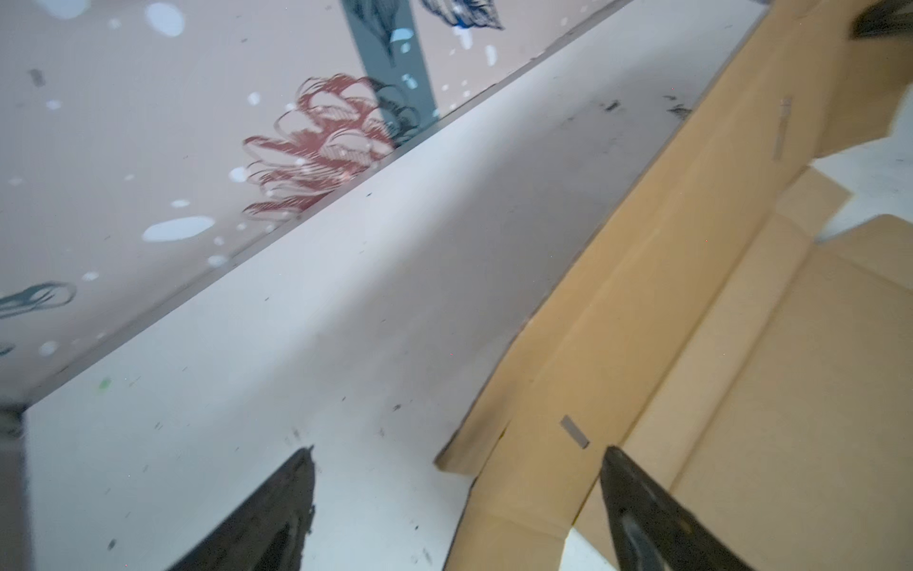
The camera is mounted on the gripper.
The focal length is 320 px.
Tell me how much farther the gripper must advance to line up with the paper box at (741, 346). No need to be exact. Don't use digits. one hundred seventy-three millimetres
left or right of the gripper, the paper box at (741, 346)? right
